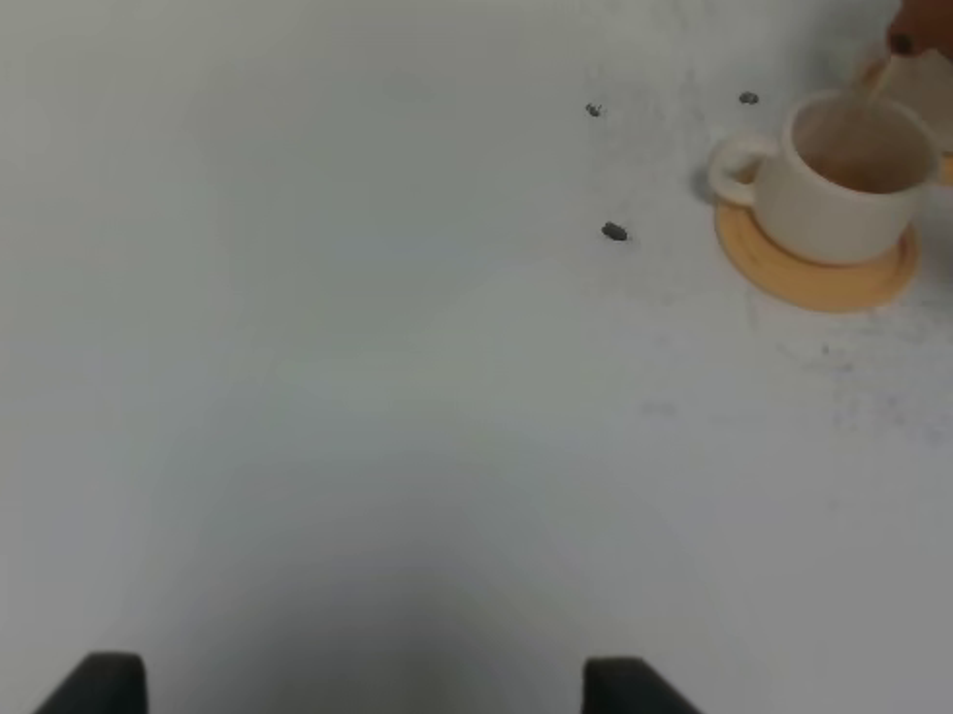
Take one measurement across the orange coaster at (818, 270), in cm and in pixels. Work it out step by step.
Actual size ≈ 6.8 cm
Opposite edges: (722, 248), (910, 277)
Size in the image = √((910 − 722)² + (277 − 248)²) = 190 px
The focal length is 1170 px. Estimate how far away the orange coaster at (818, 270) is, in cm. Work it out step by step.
Depth = focal length × actual size / size in the image = 1170 × 6.8 / 190 = 41.9 cm
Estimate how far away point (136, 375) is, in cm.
39.0
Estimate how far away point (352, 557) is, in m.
0.361
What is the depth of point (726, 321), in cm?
41.9
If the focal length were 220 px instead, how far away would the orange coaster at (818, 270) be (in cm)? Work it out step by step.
Depth = focal length × actual size / size in the image = 220 × 6.8 / 190 = 7.9 cm
